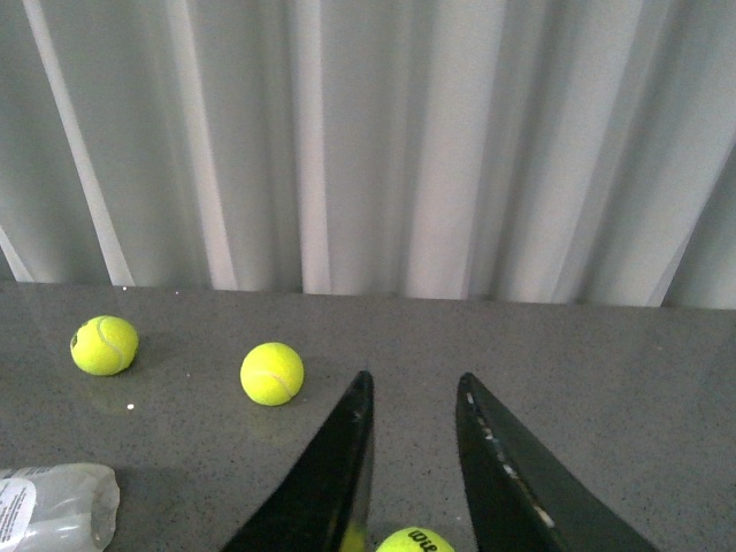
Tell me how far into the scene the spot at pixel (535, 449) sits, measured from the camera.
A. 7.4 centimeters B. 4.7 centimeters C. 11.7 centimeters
A
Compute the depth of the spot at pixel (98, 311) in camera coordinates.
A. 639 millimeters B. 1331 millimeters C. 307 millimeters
A
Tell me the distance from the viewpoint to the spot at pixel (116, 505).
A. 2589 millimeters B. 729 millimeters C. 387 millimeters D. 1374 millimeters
C
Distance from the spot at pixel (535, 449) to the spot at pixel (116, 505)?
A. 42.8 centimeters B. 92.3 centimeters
A
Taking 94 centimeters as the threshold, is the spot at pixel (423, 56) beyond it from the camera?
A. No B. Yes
A
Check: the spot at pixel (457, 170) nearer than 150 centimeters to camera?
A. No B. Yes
B
